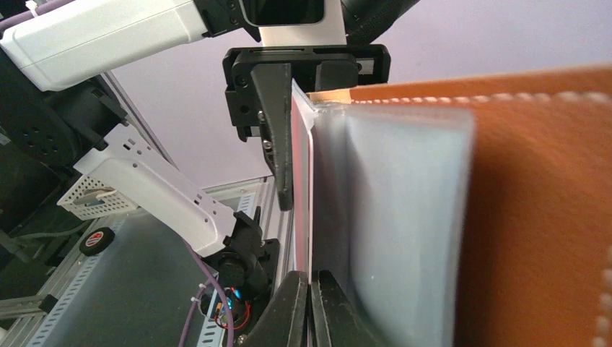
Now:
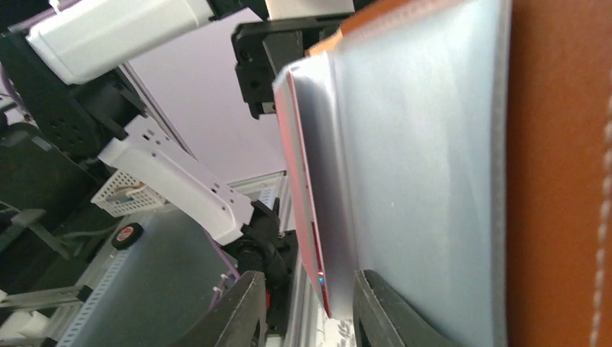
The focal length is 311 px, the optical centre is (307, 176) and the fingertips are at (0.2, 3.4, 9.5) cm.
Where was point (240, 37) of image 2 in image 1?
[236, 64]
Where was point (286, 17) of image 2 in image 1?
[279, 45]
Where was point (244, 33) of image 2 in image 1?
[240, 60]
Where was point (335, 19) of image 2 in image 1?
[330, 52]
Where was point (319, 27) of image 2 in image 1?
[314, 61]
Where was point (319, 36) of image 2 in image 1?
[315, 73]
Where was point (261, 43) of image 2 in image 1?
[250, 71]
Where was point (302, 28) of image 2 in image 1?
[294, 60]
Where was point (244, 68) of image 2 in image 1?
[235, 92]
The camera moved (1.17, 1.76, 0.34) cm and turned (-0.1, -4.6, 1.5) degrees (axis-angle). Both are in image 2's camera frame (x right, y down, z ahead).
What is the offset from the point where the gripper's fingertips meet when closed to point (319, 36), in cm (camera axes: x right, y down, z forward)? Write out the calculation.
In image 1: (315, 73)
Lens distortion: small
Corrected for the turn = (315, 73) rotated by (0.1, 4.6, -1.5) degrees = (337, 71)
Shift in y = 71 − 36 = 35 px
Pixels from centre = 71 − 176 = -105 px
Depth = (focal length × move down − pixels from centre × move ahead) ÷ shift = (311 × 1.76 − (-105) × 0.34) ÷ 35 = (547.36 − (-35.7)) ÷ 35 = 583.06 ÷ 35 = 16.7 cm
Right of the camera = (x − centre x) × depth ÷ focal length = (319 − 307) × 16.7 ÷ 311 = 0.6 cm
Down from the camera = (y − centre y) × depth ÷ focal length = (36 − 176) × 16.7 ÷ 311 = -7.5 cm
Offset = (right, down, depth) − fingertips = (0.6, -7.5, 16.7) − (0.2, 3.4, 9.5) = (0.4, -10.9, 7.2) cm
Would closing now pinch that exact spot? no
